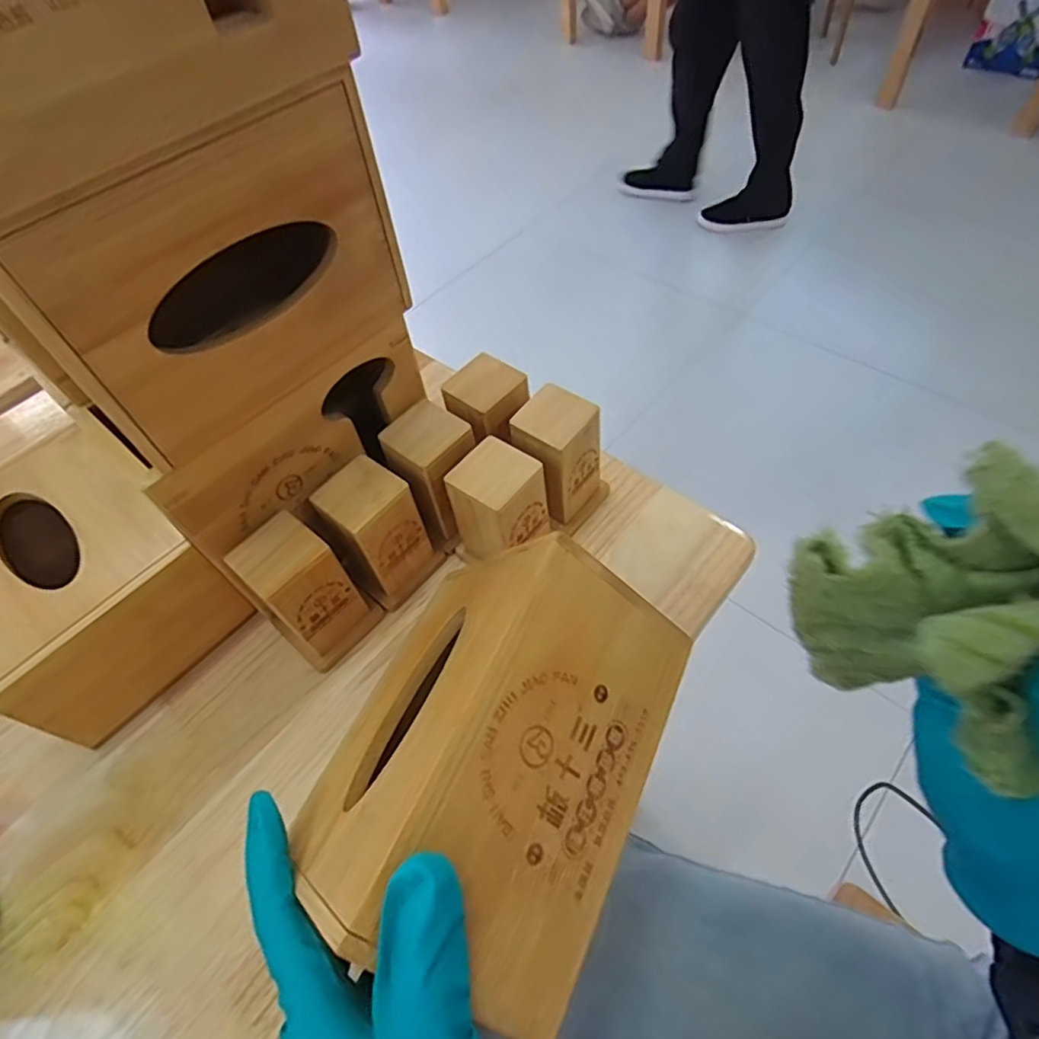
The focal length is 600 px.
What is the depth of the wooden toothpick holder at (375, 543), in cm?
38.2
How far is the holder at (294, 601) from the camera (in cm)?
36.6
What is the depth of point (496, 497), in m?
0.35
